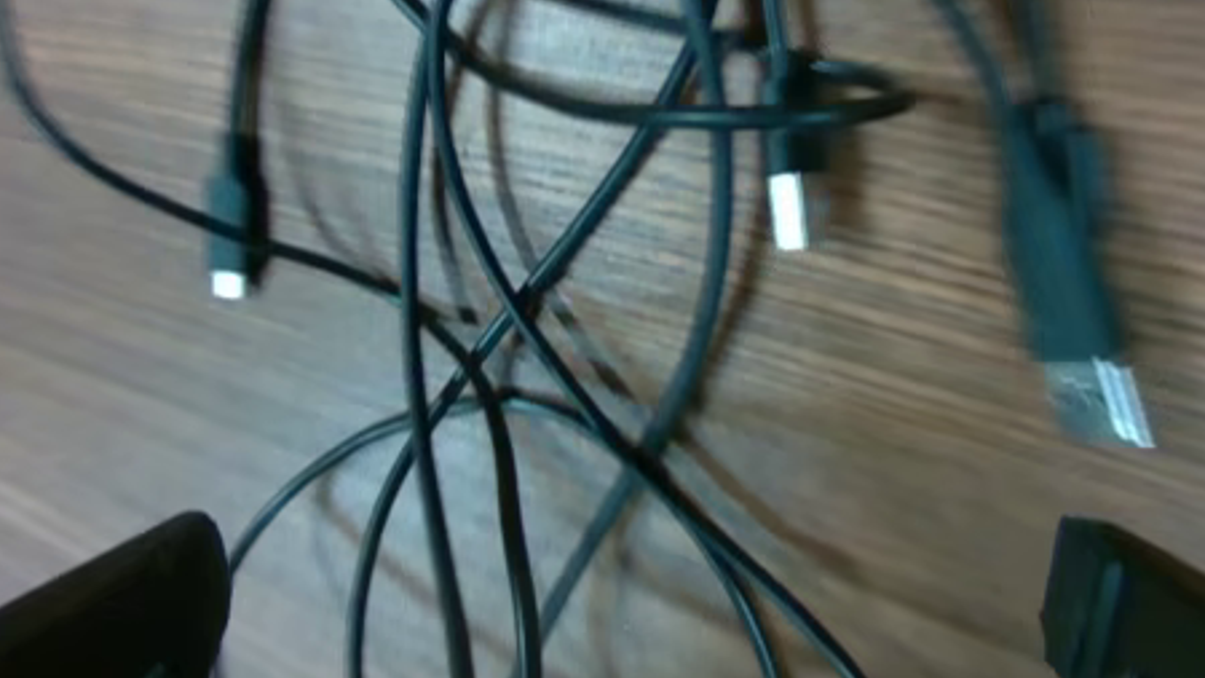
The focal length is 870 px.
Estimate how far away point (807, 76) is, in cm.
15.2
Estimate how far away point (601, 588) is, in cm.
19.0
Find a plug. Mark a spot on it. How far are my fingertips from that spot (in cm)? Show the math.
Where the fingertips would meet: pixel (648, 561), depth ≈ 9.5 cm
Plug: pixel (1053, 154), depth ≈ 13.7 cm
Forward = object depth - fingertip depth = 13.7 - 9.5 = 4.2 cm
Right of the fingertips ≈ 6.4 cm
Down from the fingertips ≈ -4.9 cm
Total distance = sqrt(forward^2 + right^2 + down^2) = sqrt(4.2^2 + 6.4^2 + (-4.9)^2) = 9.1 cm
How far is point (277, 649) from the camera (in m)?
0.238
